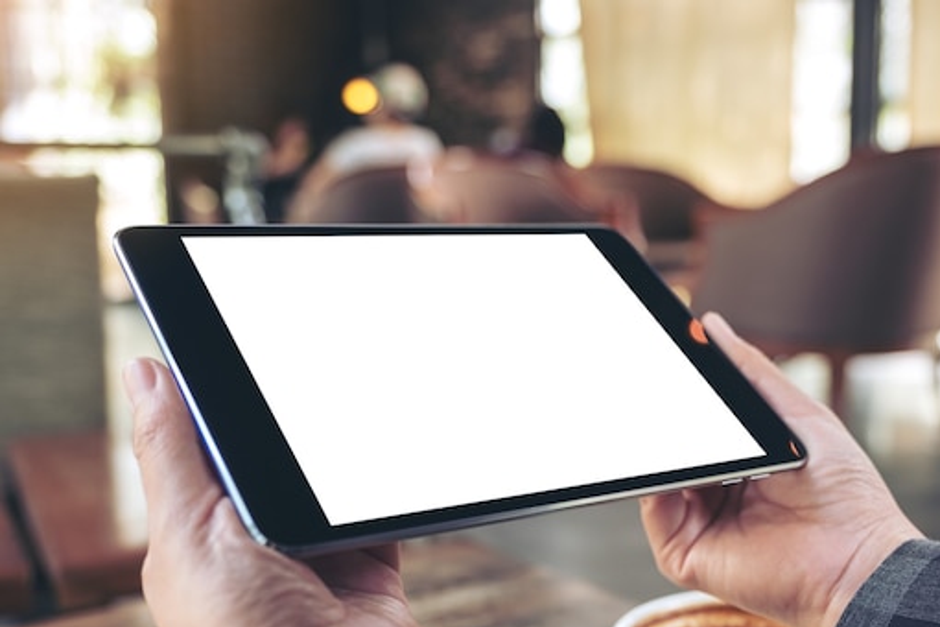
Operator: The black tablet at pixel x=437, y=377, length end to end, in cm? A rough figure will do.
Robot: 21
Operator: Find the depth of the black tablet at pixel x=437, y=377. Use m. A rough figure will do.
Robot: 0.61
